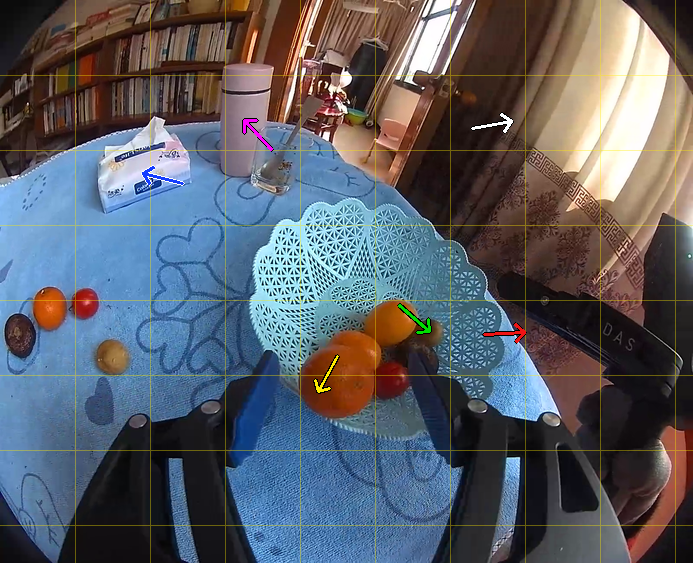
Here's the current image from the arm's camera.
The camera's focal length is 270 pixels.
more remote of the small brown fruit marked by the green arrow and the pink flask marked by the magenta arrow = the pink flask
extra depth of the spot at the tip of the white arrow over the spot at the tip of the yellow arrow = 45.3 centimetres
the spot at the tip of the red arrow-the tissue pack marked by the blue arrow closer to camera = the tissue pack marked by the blue arrow
